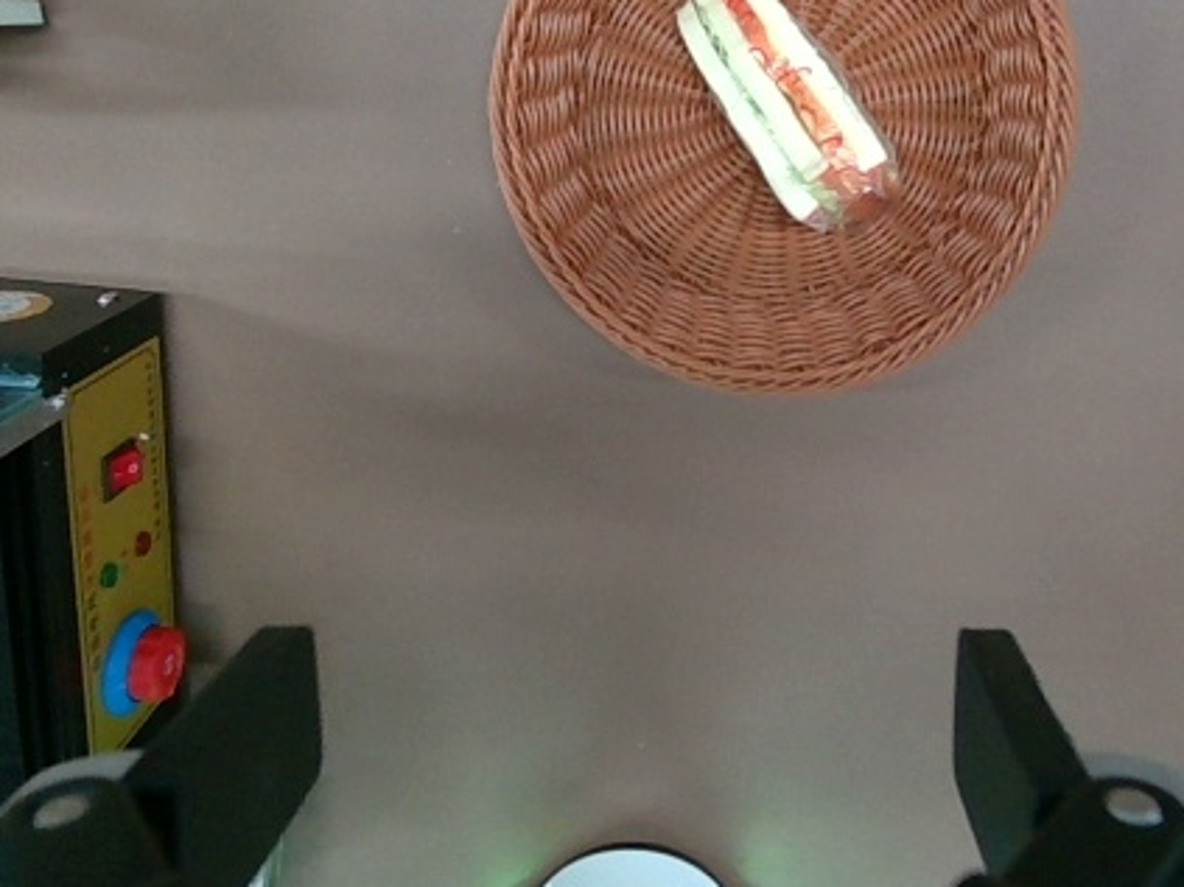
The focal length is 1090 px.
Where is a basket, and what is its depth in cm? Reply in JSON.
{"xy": [622, 242], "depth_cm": 59.8}
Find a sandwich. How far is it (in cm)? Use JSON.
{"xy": [785, 93], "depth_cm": 49.6}
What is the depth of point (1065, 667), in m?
0.690
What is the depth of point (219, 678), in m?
0.130
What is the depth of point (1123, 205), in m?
0.608
